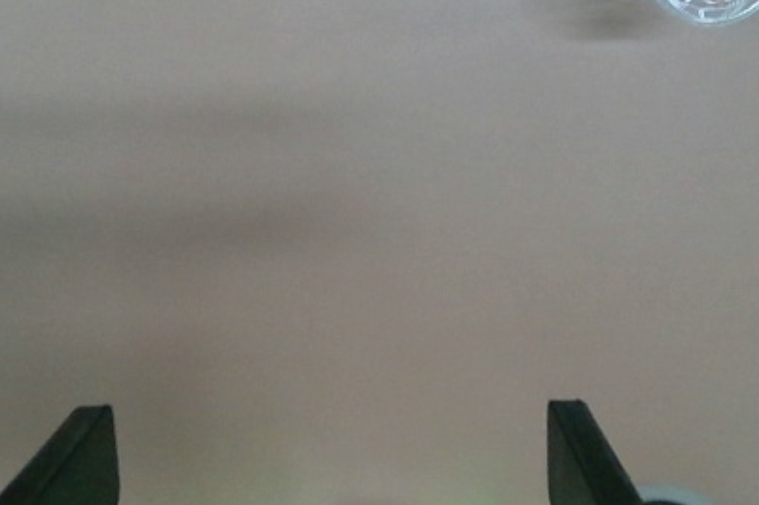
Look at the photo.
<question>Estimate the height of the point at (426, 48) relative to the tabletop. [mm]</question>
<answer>Its height is 0 mm.</answer>
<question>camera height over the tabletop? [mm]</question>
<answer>It's 634 mm up.</answer>
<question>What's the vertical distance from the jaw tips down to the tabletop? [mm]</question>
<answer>I'd estimate 486 mm.</answer>
